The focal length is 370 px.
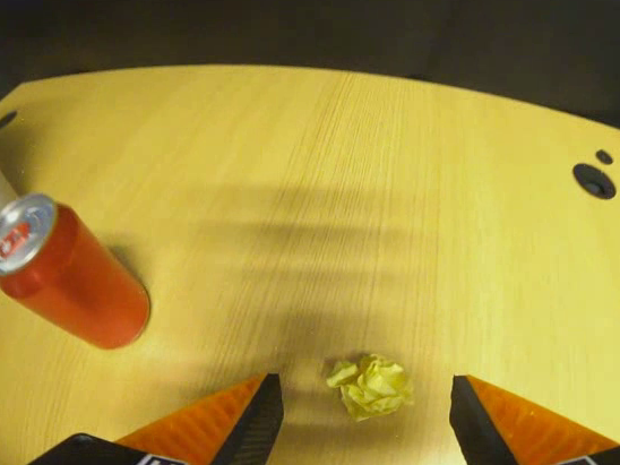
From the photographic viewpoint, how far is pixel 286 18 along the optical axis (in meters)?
0.345

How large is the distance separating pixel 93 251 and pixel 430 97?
383 millimetres

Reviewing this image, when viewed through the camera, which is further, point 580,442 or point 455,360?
point 455,360

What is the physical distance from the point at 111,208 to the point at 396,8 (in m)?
0.362

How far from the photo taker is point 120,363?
0.702 ft

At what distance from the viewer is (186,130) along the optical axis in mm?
362

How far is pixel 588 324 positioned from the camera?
0.684 feet

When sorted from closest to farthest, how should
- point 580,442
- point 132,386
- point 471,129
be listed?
point 580,442 → point 132,386 → point 471,129

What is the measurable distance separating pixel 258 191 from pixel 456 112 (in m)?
0.245

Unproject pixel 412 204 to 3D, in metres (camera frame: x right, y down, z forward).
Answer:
(0.083, -0.027, 0.285)

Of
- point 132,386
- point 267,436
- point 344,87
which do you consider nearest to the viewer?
point 267,436

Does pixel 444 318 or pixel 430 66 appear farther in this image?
pixel 430 66

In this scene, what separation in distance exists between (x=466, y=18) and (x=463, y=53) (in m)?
0.056

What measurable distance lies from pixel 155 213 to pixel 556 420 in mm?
315

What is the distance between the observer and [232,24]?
36.4 centimetres

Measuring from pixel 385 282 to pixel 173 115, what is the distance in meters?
0.320

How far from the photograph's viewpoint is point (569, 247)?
0.827 ft

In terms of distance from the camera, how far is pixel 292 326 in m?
0.229

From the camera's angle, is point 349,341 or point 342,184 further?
point 342,184

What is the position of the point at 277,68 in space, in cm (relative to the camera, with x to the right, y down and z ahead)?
(-4.9, -24.6, 43.2)

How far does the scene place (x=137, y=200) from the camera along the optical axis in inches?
12.00

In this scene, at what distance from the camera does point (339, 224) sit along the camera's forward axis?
276 mm

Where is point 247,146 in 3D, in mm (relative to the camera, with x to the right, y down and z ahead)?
(-62, -94, 338)
